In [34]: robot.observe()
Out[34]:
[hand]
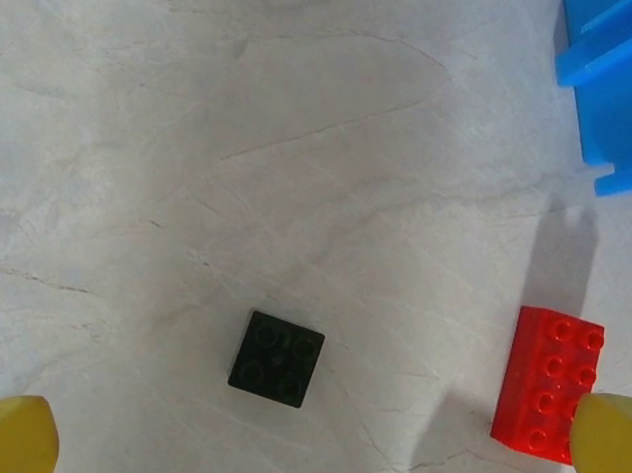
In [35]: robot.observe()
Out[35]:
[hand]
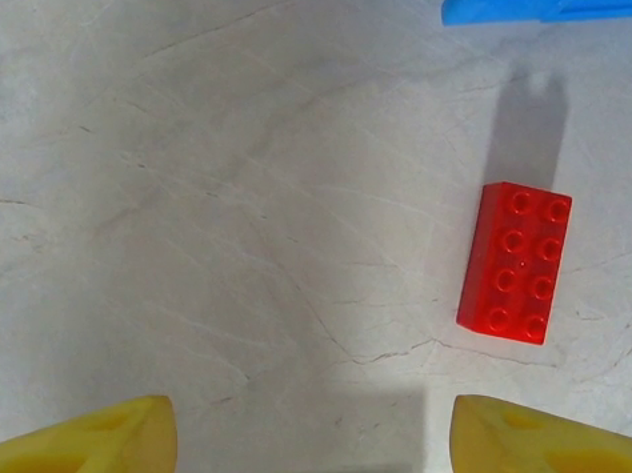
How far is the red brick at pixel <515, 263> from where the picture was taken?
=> 21.2 cm.
